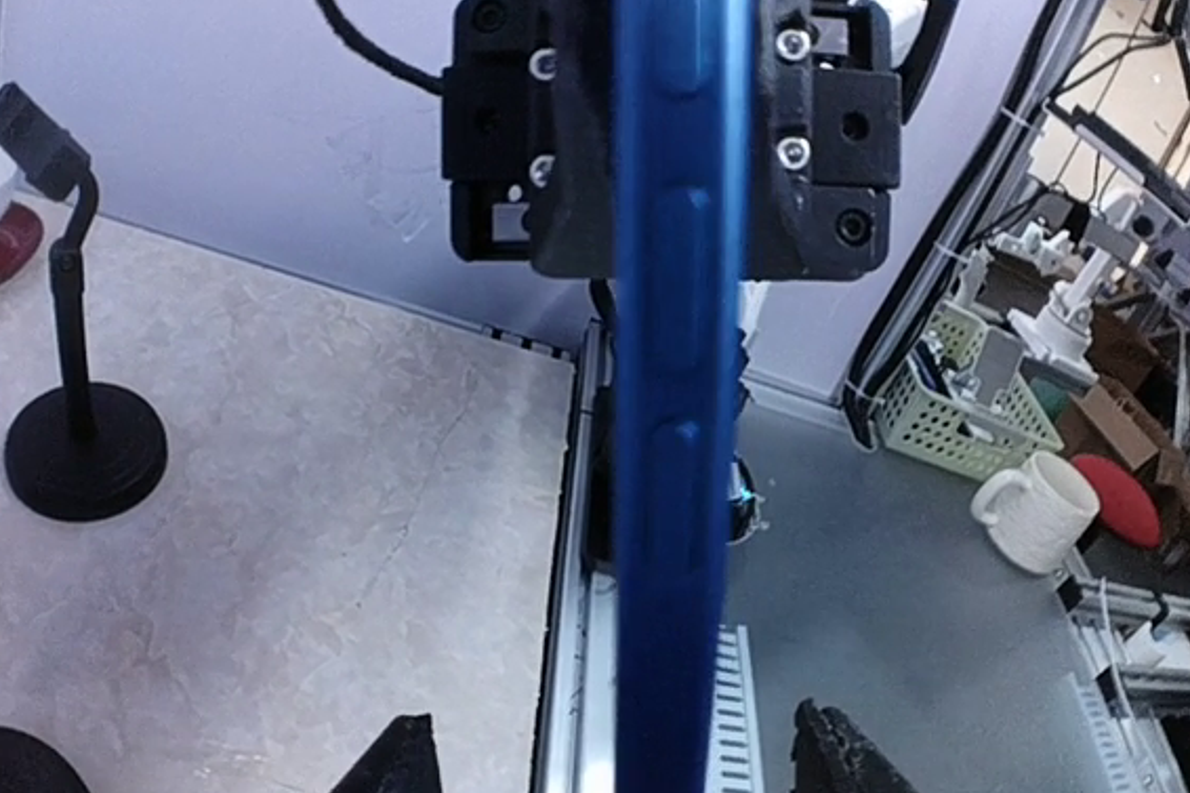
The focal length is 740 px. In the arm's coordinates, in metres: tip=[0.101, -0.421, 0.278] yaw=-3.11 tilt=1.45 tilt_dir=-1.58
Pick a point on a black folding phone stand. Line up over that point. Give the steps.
Black folding phone stand: pixel (87, 446)
Where the gripper would land: below the image
Gap right in the image ≈ -0.254 m
Gap up in the image ≈ 0.243 m
Image right, in the arm's axes = (cos(yaw), sin(yaw)) = (cos(-3.11), sin(-3.11)) = (-1.000, -0.032)
Image up, in the arm's axes = (-sin(yaw), cos(yaw)) = (0.032, -1.000)
Move = gap right × image right + gap up × image up = -0.254 × (-1.000, -0.032) + 0.243 × (0.032, -1.000) = (0.262, -0.235) m
Goal = tip + move = (0.101, -0.421) + (0.262, -0.235) = (0.363, -0.656) m
Distance to move = √(0.262² + (-0.235)²) = 0.352 m
Already lined up (within 0.02 m)? 0.352 ≥ 0.02, so no
